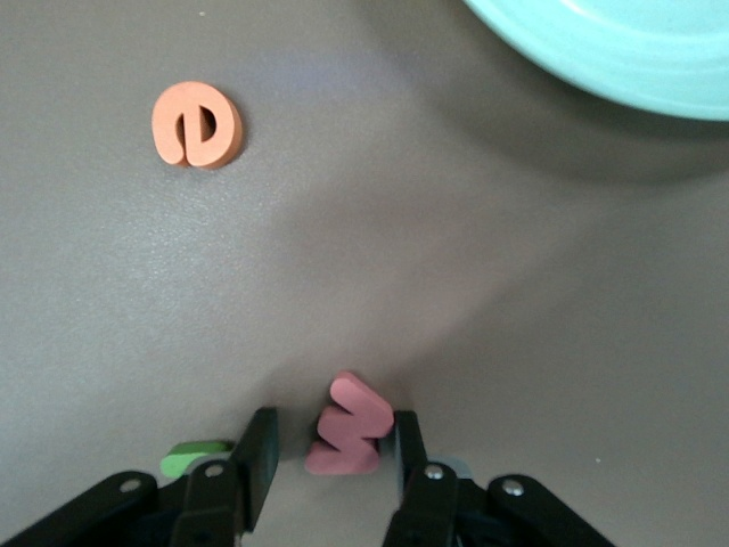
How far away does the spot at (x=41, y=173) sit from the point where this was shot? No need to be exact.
roughly 14 centimetres

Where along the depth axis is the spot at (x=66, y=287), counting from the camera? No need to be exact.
roughly 15 centimetres

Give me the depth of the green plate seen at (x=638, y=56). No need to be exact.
roughly 13 centimetres

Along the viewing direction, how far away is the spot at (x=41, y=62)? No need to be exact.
roughly 14 centimetres

